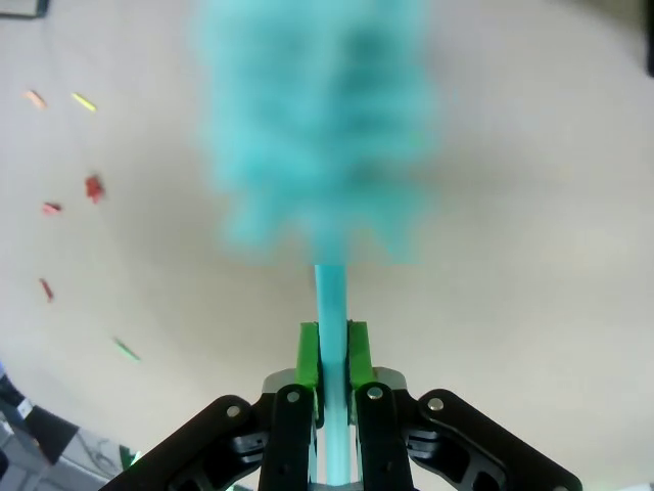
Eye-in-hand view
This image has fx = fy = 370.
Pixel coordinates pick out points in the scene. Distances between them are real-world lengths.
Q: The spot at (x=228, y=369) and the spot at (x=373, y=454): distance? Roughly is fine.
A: The 3D distance between the spot at (x=228, y=369) and the spot at (x=373, y=454) comes to 8 inches.
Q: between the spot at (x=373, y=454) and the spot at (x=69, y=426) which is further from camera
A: As for the spot at (x=373, y=454) and the spot at (x=69, y=426), the farther away is the spot at (x=69, y=426).
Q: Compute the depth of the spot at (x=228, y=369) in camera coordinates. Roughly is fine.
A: Seen from the camera, the spot at (x=228, y=369) lies at a depth of 10 inches.
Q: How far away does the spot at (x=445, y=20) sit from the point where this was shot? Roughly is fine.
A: The scene depth at the spot at (x=445, y=20) is 6 inches.
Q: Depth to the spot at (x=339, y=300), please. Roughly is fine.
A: From the viewpoint of this photo, the spot at (x=339, y=300) is 5 inches away.
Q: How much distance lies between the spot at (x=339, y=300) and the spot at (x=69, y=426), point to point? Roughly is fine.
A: Taking depth into account, the spot at (x=339, y=300) and the spot at (x=69, y=426) are 85 inches apart.
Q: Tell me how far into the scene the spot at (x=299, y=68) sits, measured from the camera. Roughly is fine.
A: Seen from the camera, the spot at (x=299, y=68) lies at a depth of 6 inches.
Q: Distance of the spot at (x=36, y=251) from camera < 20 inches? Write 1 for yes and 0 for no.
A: 1
